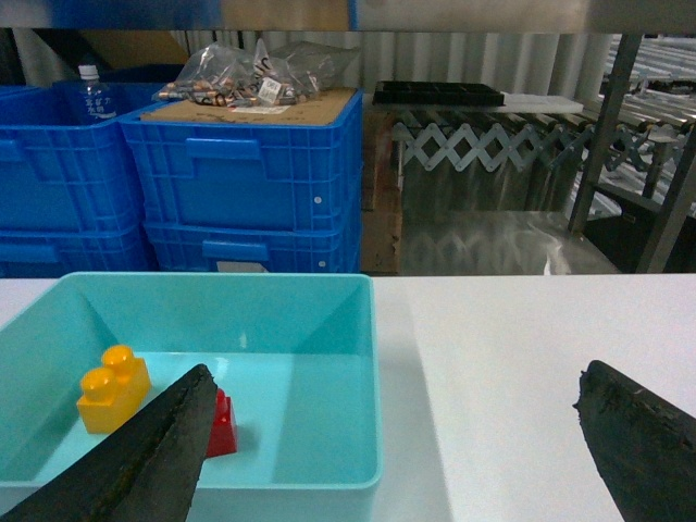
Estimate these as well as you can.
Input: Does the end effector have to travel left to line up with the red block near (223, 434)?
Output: yes
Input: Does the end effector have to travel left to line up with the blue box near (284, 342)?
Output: yes
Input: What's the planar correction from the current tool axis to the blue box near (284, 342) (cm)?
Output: left 8.8, down 23.4
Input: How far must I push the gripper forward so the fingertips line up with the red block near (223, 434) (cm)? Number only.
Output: 16.3
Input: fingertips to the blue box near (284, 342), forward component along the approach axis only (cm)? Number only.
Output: 29.5
